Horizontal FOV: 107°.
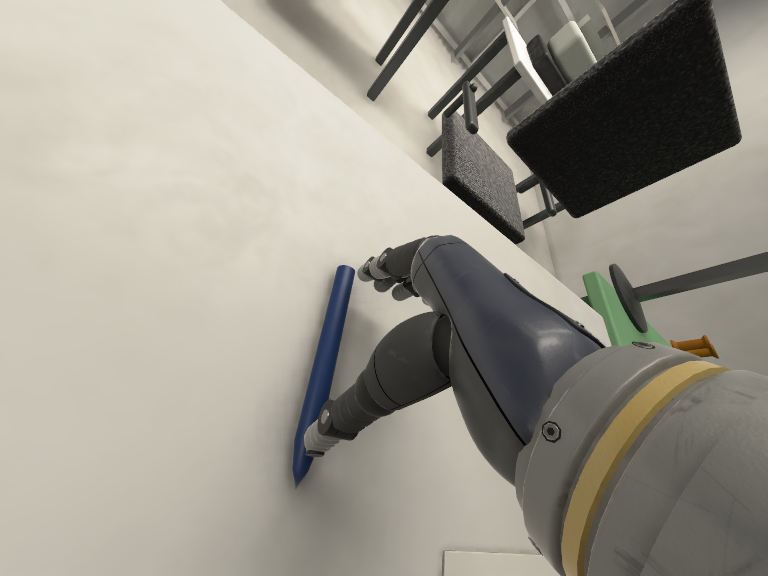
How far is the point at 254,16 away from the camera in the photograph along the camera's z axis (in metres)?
1.401

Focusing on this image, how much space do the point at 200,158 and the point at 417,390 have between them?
21.9 cm

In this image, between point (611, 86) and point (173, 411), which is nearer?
point (173, 411)

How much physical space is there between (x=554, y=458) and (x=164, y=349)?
18.3 centimetres

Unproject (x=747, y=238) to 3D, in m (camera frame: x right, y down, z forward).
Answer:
(2.509, -0.342, 1.963)

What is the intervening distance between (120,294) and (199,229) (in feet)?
0.192

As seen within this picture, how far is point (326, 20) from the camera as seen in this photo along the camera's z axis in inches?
71.49

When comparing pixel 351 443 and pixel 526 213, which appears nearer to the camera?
pixel 351 443

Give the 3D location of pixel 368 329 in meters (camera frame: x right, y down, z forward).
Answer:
(-0.013, 0.036, 0.247)

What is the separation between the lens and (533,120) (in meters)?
0.773

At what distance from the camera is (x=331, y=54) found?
1.718 m

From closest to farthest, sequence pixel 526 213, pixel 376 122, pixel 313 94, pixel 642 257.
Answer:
pixel 313 94 → pixel 376 122 → pixel 642 257 → pixel 526 213

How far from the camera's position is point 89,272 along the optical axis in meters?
0.147

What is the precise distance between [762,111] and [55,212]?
386.3 centimetres

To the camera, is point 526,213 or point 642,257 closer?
point 642,257

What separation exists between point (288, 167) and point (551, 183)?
37.32 inches

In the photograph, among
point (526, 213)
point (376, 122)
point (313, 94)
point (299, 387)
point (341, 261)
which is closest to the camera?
point (299, 387)

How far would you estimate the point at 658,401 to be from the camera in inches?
2.02

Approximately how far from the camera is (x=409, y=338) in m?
0.101

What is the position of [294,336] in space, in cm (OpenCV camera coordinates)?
(-6.4, 3.5, 20.4)

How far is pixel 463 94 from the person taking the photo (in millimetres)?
1008

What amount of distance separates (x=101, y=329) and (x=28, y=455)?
0.055 m

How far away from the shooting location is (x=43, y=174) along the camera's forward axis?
149 mm
